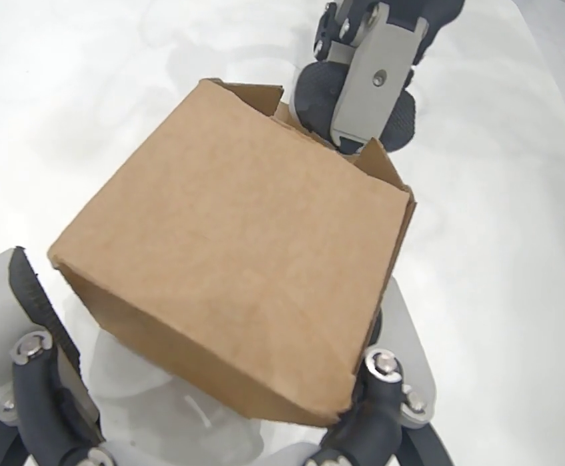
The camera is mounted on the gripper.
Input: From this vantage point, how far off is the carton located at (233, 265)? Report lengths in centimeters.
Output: 9 cm
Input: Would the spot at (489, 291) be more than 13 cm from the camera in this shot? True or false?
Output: True
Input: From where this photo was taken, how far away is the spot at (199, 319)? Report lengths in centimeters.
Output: 8 cm
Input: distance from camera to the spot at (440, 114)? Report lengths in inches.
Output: 12 in
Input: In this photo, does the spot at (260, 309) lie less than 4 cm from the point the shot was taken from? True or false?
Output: False
